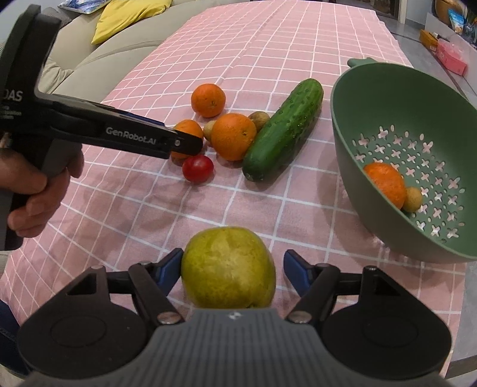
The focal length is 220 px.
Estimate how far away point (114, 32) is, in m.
0.782
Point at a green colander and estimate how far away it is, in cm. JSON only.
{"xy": [393, 114], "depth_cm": 19.2}
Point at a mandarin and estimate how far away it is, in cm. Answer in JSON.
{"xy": [388, 180], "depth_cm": 14.5}
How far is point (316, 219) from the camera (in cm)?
18.1
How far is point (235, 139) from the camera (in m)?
0.197
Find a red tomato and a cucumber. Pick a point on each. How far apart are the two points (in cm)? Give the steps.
Red tomato: pixel (197, 168), depth ≈ 20.6 cm
Cucumber: pixel (279, 141), depth ≈ 18.8 cm
Difference across the image ≈ 7.7 cm
Depth difference = 20.6 − 18.8 = 1.8 cm
Straight-line distance = √(difference across the image² + depth difference²) = √(7.7² + 1.8²) = 7.9 cm
